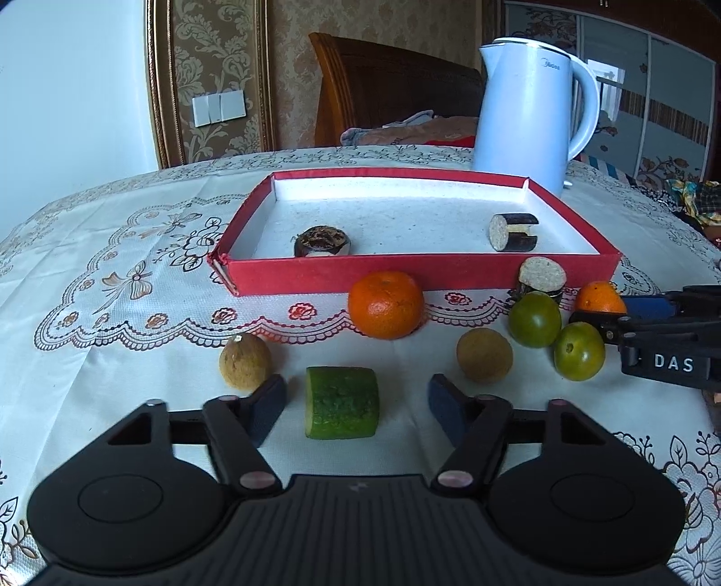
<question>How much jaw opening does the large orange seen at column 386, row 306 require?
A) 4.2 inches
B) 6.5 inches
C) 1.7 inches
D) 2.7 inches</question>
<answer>C</answer>
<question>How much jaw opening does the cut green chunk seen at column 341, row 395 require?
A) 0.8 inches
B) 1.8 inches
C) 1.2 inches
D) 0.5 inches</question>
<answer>C</answer>
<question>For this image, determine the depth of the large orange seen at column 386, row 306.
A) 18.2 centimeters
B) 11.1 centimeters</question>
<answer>A</answer>
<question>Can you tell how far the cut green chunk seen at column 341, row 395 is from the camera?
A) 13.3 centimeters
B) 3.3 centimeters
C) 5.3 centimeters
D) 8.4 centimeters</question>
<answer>A</answer>
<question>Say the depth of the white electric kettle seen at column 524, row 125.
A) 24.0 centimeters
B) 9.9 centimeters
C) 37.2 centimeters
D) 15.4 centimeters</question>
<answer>C</answer>
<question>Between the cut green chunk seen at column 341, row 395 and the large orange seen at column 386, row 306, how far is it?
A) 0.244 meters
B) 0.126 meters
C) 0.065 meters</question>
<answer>C</answer>
